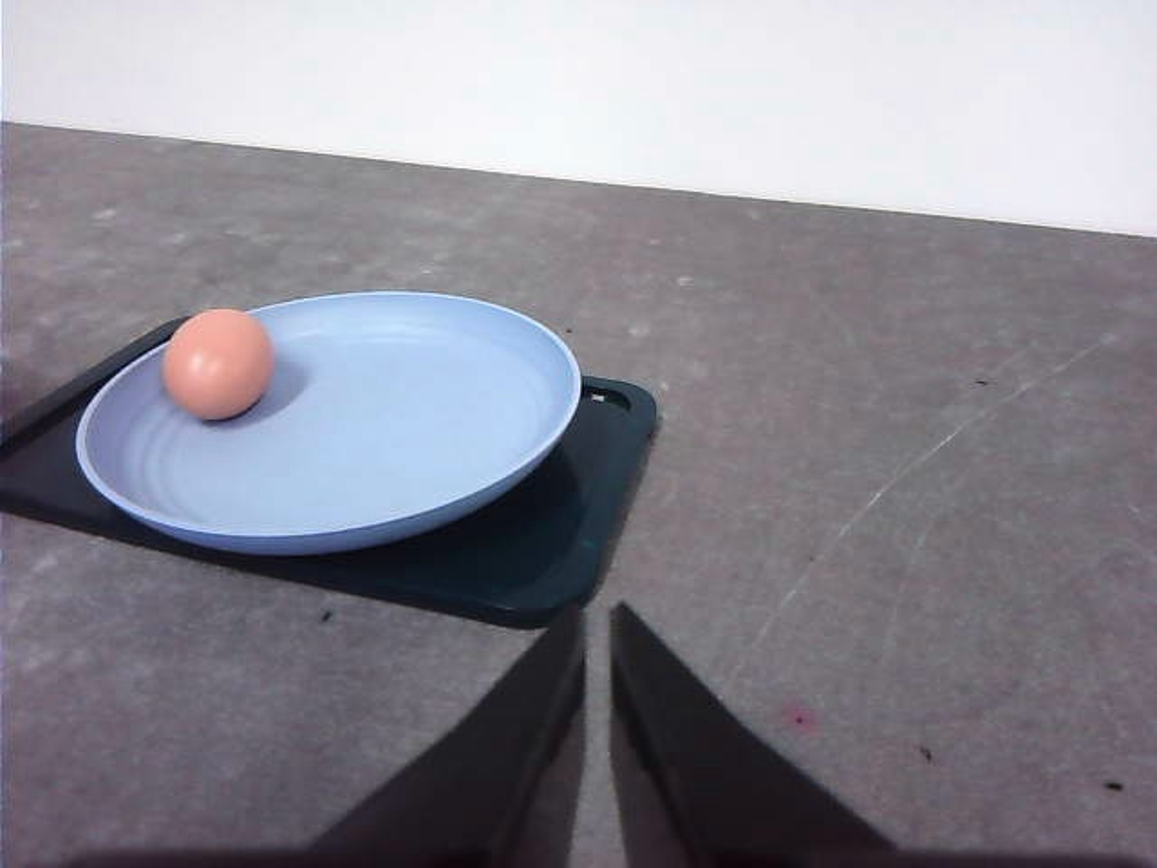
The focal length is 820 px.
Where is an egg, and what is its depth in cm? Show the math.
Location: (219, 357)
Endpoints: (218, 310), (218, 418)
Apparent span = 418 − 310 = 108 px
Actual span ≈ 4.9 cm
Depth = focal length × actual span / apparent span = 820 × 4.9 / 108 = 37.2 cm
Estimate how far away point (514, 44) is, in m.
0.661
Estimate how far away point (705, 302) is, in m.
0.510
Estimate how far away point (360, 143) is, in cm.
73.1
